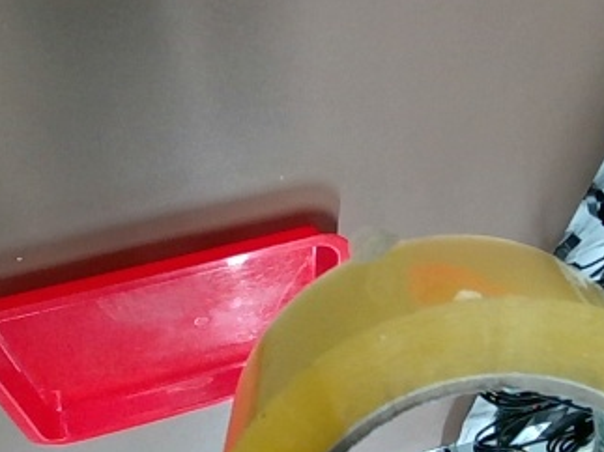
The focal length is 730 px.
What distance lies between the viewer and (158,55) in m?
0.46

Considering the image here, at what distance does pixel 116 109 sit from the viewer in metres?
0.48

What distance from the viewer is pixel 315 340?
13.5 centimetres

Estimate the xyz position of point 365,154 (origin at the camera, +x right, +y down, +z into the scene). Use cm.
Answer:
(5.1, -5.8, 58.9)

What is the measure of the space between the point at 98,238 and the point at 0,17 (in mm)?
212

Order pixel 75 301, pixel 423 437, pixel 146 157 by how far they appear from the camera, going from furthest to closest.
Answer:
pixel 423 437 > pixel 75 301 > pixel 146 157

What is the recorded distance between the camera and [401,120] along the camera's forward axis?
0.57 metres

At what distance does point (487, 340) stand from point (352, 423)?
0.091ft

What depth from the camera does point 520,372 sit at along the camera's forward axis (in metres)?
0.13

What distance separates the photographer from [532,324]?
0.12m

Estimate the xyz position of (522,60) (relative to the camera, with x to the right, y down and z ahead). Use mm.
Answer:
(169, -127, 557)

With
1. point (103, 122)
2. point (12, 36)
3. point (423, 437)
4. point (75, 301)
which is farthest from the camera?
point (423, 437)

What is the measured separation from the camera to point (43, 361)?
25.98 inches

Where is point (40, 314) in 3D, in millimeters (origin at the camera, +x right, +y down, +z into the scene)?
(-221, 75, 608)

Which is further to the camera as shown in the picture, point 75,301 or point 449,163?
point 449,163

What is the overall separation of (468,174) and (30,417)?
460mm

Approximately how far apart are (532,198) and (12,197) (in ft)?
1.57

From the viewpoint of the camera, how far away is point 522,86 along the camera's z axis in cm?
58.1

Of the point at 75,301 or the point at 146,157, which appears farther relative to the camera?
the point at 75,301

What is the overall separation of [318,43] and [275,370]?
380mm

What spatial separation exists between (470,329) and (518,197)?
61.4 centimetres

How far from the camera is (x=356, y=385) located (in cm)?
12.7

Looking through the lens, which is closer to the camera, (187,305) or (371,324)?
(371,324)
